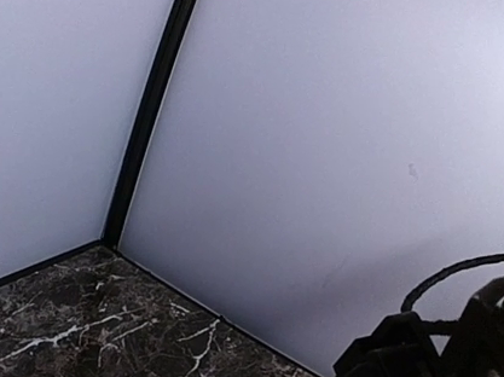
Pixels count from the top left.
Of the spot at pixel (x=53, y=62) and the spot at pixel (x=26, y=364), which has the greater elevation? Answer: Of the spot at pixel (x=53, y=62) and the spot at pixel (x=26, y=364), the spot at pixel (x=53, y=62) is higher.
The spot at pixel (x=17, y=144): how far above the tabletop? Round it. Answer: Measured up from the tabletop, the spot at pixel (x=17, y=144) is at 23 centimetres.
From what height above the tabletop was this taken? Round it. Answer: The camera is 45 centimetres above the tabletop.
